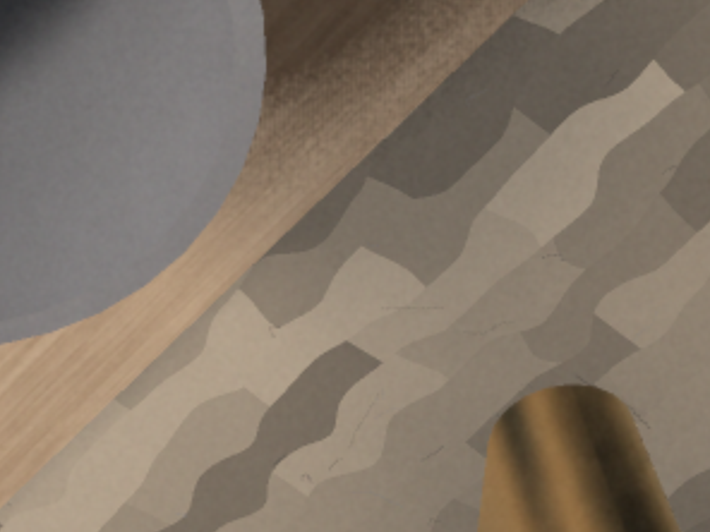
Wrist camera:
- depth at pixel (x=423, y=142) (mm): 281
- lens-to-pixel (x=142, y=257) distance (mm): 173
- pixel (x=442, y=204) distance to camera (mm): 289
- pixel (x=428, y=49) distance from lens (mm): 269
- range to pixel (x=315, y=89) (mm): 270
